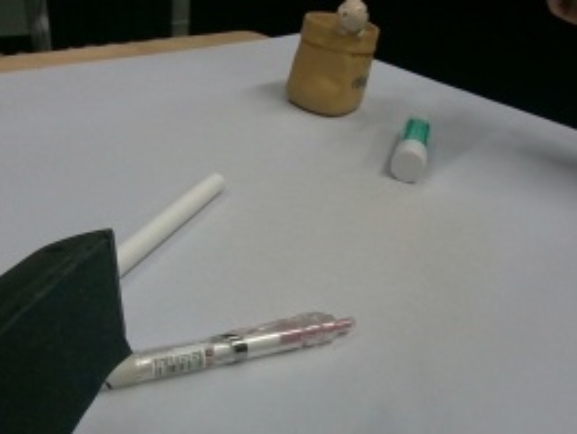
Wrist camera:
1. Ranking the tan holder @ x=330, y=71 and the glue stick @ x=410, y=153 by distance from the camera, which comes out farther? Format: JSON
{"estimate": "tan holder"}
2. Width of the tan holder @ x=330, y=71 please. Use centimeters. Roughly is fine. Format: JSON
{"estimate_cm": 7}
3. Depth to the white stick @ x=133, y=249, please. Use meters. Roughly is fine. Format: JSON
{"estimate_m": 0.23}
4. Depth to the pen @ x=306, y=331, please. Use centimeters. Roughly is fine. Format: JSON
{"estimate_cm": 21}
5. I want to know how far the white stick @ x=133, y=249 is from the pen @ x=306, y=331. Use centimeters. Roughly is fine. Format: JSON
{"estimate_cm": 9}
